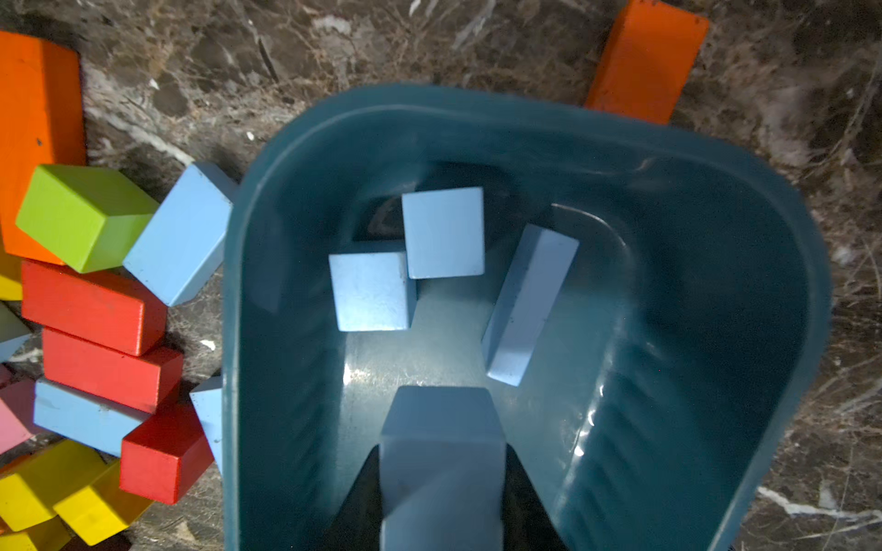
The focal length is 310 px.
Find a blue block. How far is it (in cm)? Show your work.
Pixel: (176, 255)
Opposite edges: (151, 291), (229, 178)
Size in the image = √((229 − 151)² + (291 − 178)²) = 137 px
Physical size ≈ 6.3 cm
Distance = focal length × physical size / size in the image = 310 × 6.3 / 137 = 14.3 cm
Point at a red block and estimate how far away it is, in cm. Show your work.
Pixel: (166, 452)
Opposite edges: (137, 428), (193, 484)
Size in the image = √((193 − 137)² + (484 − 428)²) = 79 px
Physical size ≈ 3.9 cm
Distance = focal length × physical size / size in the image = 310 × 3.9 / 79 = 15.3 cm
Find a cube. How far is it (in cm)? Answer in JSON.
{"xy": [87, 213], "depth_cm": 12.5}
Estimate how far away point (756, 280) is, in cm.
9.6
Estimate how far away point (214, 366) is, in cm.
17.2
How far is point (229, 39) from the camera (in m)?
0.133
